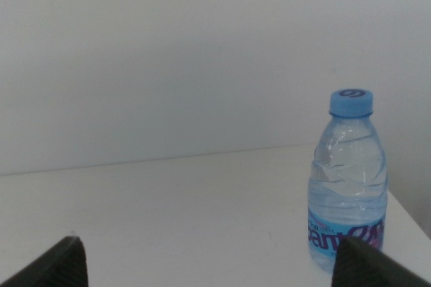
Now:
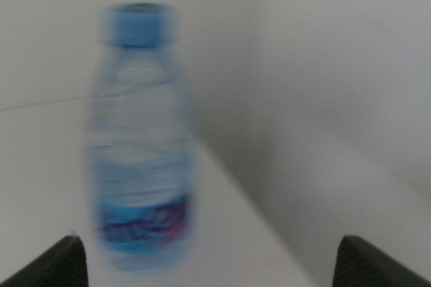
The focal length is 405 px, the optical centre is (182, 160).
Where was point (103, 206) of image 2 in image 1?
[316, 221]
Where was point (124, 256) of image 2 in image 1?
[327, 261]
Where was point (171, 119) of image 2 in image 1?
[374, 164]
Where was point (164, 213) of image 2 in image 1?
[363, 232]
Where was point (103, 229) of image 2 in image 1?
[317, 238]
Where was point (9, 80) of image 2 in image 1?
[232, 128]
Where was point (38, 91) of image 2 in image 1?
[251, 136]
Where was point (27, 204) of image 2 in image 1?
[248, 217]
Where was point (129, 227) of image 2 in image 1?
[335, 238]
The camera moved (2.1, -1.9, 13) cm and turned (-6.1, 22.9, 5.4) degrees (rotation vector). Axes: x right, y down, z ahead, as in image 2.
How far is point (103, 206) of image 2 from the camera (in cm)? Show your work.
In image 1: (316, 221)
Lens distortion: small
With the camera's turn undone = (316, 221) rotated by (6.1, -22.9, -5.4) degrees = (152, 170)
Shift in x = 152 − 103 = 49 px
Pixels from centre = 152 − 182 = -30 px
Depth = (focal length × move right − pixels from centre × move ahead) / shift = (405 × 2.1 − (-30) × 13) / 49 = (850.5 − (-390)) / 49 = 1240.5 / 49 = 25.3 cm
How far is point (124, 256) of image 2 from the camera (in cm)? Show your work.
In image 1: (327, 261)
Lens distortion: small
With the camera's turn undone = (327, 261) rotated by (6.1, -22.9, -5.4) degrees = (164, 206)
Shift in y = 206 − 256 = -50 px
Pixels from centre = 206 − 160 = 46 px
Depth = (focal length × move down − pixels from centre × move ahead) / shift = (405 × (-1.9) − 46 × 13) / (-50) = (-769.5 − 598) / (-50) = -1367.5 / (-50) = 27.4 cm
